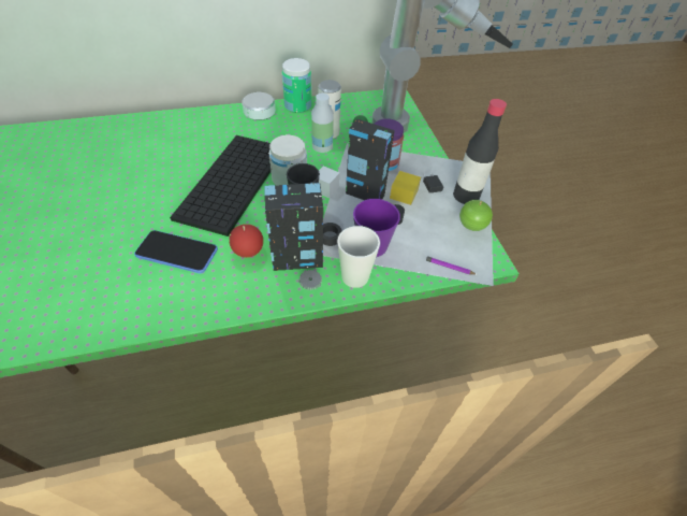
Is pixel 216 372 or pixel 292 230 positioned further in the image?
pixel 216 372

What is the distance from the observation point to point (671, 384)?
171.3 cm

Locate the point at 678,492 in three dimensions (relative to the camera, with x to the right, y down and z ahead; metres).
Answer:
(1.119, 0.782, 1.468)

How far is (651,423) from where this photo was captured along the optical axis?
5.293 ft

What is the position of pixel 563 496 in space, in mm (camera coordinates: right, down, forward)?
(722, 782, 1447)

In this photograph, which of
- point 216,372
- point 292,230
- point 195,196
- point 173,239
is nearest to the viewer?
point 292,230

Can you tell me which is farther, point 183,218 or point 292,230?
point 183,218

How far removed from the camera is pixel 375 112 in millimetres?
1131

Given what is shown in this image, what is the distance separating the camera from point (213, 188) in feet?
3.13

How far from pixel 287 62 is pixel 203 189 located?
0.41 m

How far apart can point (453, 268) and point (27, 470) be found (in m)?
1.35

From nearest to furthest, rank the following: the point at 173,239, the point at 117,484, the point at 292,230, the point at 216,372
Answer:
the point at 117,484, the point at 292,230, the point at 173,239, the point at 216,372

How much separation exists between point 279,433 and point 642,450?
1614 mm

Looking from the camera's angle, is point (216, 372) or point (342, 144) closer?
point (342, 144)

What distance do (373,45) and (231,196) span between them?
660mm

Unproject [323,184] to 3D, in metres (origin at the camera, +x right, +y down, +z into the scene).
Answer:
(-0.043, -0.159, 0.951)

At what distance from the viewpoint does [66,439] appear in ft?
4.91

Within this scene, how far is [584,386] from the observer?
652mm

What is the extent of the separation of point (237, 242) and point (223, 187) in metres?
0.20

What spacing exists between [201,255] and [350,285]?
0.29 metres

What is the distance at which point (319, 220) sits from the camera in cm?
74.8

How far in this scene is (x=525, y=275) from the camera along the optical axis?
6.642 ft

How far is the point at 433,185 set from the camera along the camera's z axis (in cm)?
98.7
